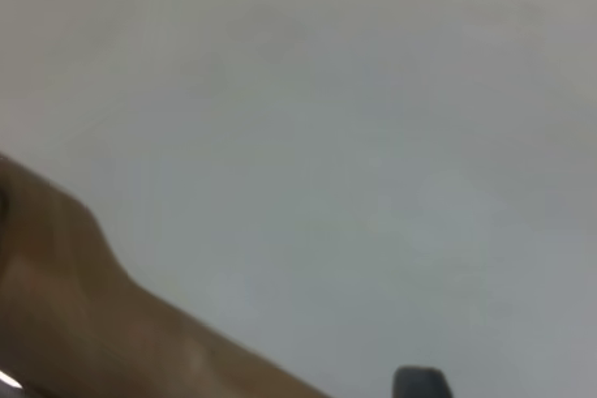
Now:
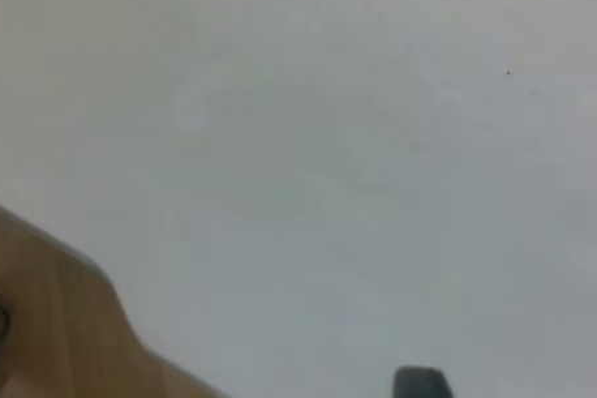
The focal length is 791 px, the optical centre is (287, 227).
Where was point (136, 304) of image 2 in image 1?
[120, 240]
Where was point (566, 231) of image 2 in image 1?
[553, 154]
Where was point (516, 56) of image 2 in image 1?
out of view
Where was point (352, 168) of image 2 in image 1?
[336, 92]
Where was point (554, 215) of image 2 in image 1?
[542, 137]
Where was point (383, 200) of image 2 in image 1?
[368, 125]
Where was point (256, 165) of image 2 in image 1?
[236, 90]
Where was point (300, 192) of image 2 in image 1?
[282, 119]
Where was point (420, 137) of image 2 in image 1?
[407, 55]
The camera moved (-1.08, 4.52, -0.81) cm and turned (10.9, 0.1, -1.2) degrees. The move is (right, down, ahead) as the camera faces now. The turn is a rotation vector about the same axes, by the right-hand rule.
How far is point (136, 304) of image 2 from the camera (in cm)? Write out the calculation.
Match in image 1: (120, 240)
Lens distortion: small
With the camera's turn undone = (120, 240) rotated by (-10.9, -0.1, 1.2) degrees = (113, 389)
Parallax in y = 389 - 304 = 85 px
Pixels from centre = 389 - 227 = 162 px
Depth = (focal length * move down - pixels from centre * move ahead) / parallax = (791 * 4.52 - 162 * (-0.81)) / 85 = (3575.32 - (-131.22)) / 85 = 3706.54 / 85 = 43.6 cm
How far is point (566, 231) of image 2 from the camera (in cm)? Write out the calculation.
Match in image 1: (553, 154)
Lens distortion: small
With the camera's turn undone = (553, 154) rotated by (-10.9, -0.1, 1.2) degrees = (552, 311)
Parallax in y = 311 - 231 = 80 px
Pixels from centre = 311 - 227 = 84 px
Depth = (focal length * move down - pixels from centre * move ahead) / parallax = (791 * 4.52 - 84 * (-0.81)) / 80 = (3575.32 - (-68.04)) / 80 = 3643.36 / 80 = 45.5 cm
